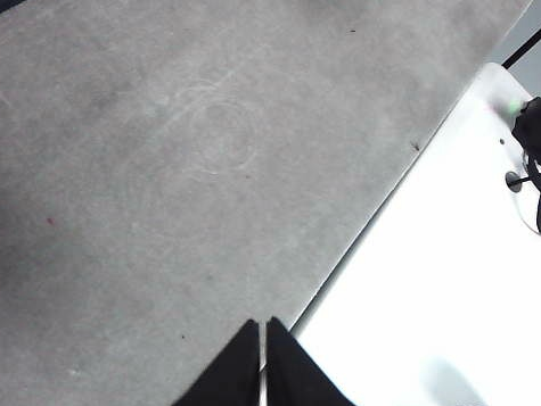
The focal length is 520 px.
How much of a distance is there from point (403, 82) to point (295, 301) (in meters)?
0.215

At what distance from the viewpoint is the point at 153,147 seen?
318mm

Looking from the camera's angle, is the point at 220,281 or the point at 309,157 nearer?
the point at 220,281

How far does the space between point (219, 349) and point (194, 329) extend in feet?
0.063

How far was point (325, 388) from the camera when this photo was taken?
8.7 cm

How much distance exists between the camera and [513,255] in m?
0.431

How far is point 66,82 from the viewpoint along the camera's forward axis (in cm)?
30.5

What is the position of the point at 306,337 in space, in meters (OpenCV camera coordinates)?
(0.023, 0.086, 0.328)

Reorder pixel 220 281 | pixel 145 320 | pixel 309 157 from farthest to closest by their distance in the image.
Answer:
pixel 309 157
pixel 220 281
pixel 145 320

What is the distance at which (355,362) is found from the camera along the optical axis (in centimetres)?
33.8

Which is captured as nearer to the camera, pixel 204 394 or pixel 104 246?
pixel 204 394

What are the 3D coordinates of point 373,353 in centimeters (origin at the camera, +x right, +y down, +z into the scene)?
(6.8, 10.1, 34.6)

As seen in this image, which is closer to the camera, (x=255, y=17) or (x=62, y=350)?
(x=62, y=350)

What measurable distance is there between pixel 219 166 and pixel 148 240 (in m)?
0.068

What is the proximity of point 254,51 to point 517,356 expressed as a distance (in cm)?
30.5

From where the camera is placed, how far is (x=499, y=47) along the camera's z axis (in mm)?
507

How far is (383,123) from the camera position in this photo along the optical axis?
0.409 metres

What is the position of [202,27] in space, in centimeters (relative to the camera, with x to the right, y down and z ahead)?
(-4.7, -12.1, 35.9)

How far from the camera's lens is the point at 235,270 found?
31.9 cm

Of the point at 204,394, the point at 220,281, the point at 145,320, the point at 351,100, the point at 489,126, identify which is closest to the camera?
the point at 204,394

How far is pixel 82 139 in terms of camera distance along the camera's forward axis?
300mm

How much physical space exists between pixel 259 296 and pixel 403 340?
0.113m

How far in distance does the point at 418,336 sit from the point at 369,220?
8.8 cm
